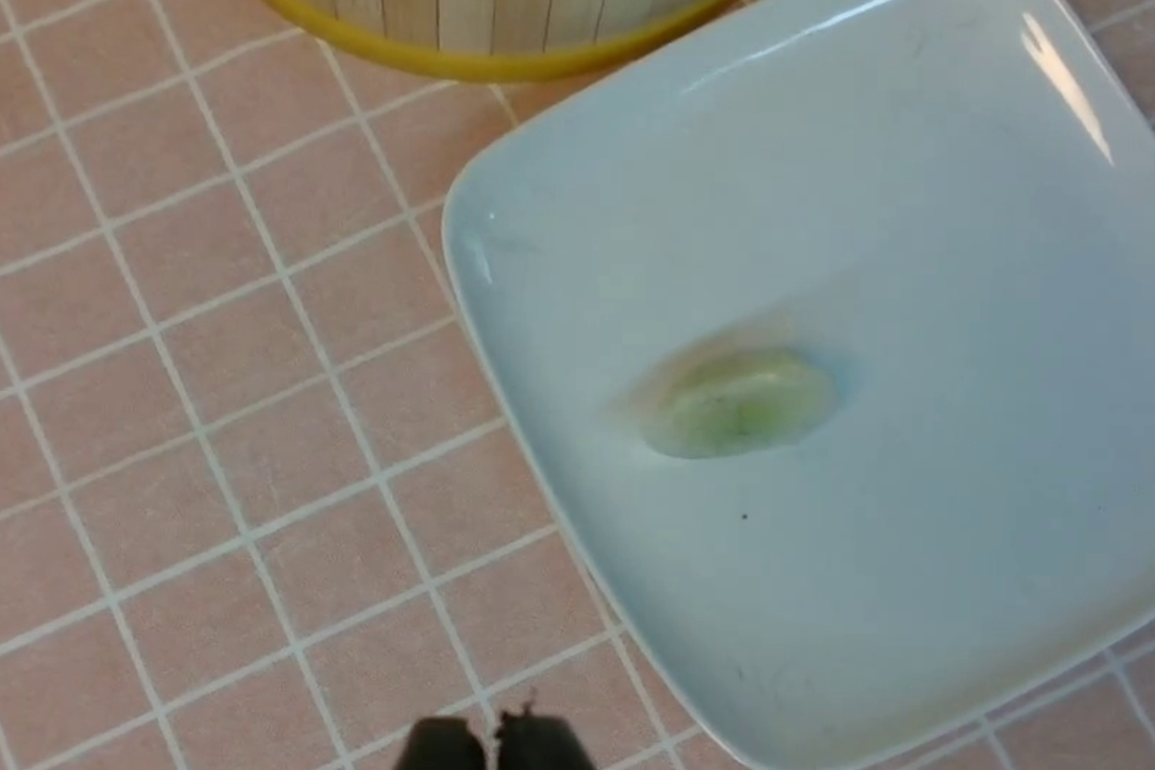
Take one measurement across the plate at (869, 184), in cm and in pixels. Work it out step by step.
Actual size: about 24.0 cm
Edge pixels: (683, 40), (1070, 665)
Apparent size = sqrt((1070 - 683)^2 + (665 - 40)^2) = 735 px
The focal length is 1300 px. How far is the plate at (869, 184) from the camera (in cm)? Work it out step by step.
Depth = focal length * actual size / apparent size = 1300 * 24.0 / 735 = 42.4 cm
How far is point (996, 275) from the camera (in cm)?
44.6
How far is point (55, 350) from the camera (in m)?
0.436
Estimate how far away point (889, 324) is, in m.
0.442
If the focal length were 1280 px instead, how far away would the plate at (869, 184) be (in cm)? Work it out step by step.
Depth = focal length * actual size / apparent size = 1280 * 24.0 / 735 = 41.8 cm
